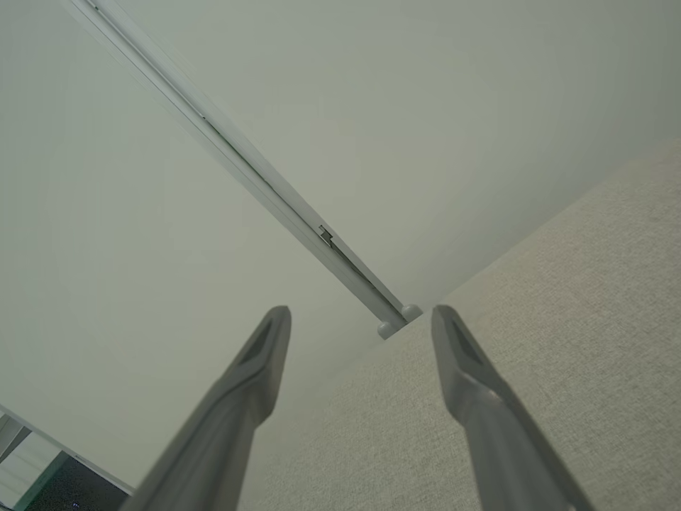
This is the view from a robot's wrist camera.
How much is the distance from the point at 641,233 to the point at 196,109 (centimeters)? A rough figure will do.
Answer:
71 centimetres
How far off is the point at 624,136 from whoever took this picture (centimeters)? A rough figure will do.
Answer:
63 centimetres
Please determine whether the point at 31,374 is closer to the camera than the point at 350,453. (yes/no)
Answer:
no
What's nearer the camera in this picture, the point at 538,28 or the point at 641,233?
Answer:
the point at 641,233
Judging from the image, how far is the point at 350,453 from the point at 624,136 (centimeters)? A rough figure will do.
Answer:
72 centimetres
How far away does the point at 173,208 sit from the point where this was shot (centimeters)? A rough figure will do.
Answer:
75 centimetres
